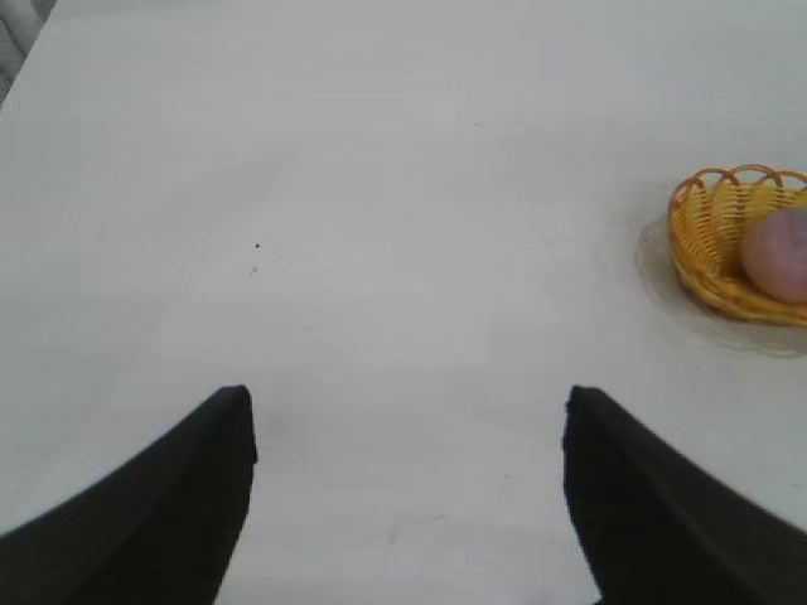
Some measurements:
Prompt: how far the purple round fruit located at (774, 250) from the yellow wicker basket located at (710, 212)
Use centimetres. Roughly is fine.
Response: 5 centimetres

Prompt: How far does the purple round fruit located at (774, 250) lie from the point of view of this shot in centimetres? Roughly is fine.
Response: 38 centimetres

